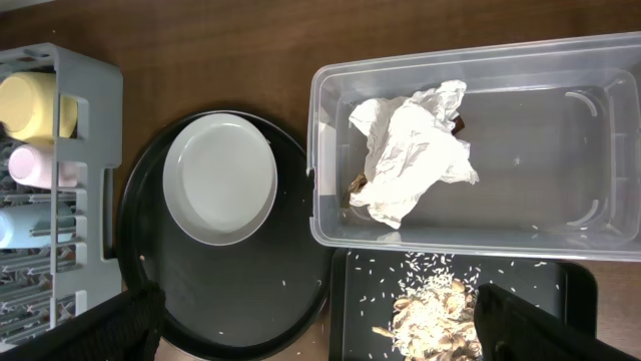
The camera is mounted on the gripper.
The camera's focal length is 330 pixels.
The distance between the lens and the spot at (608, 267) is 350 millimetres.
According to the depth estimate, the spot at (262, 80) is 474 millimetres from the camera.
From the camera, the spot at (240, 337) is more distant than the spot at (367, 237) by 124 millimetres.
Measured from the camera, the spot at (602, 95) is 353 millimetres away.
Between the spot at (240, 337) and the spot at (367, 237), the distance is 263 millimetres.
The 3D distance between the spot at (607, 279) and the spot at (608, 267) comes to 13 millimetres.
